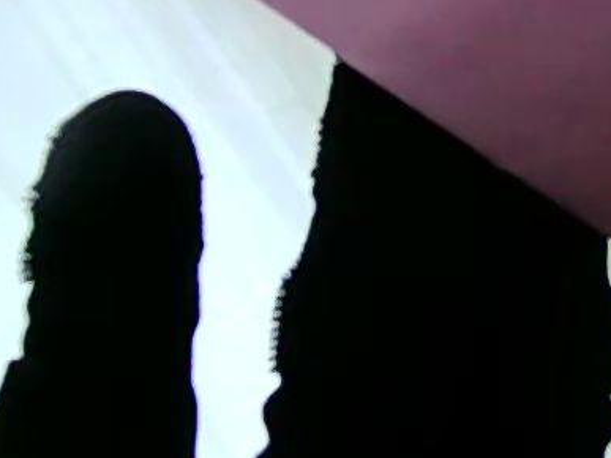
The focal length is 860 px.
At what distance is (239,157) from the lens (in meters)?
0.406

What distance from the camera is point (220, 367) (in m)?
0.407

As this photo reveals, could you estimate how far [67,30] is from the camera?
386mm

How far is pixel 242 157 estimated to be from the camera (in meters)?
0.407
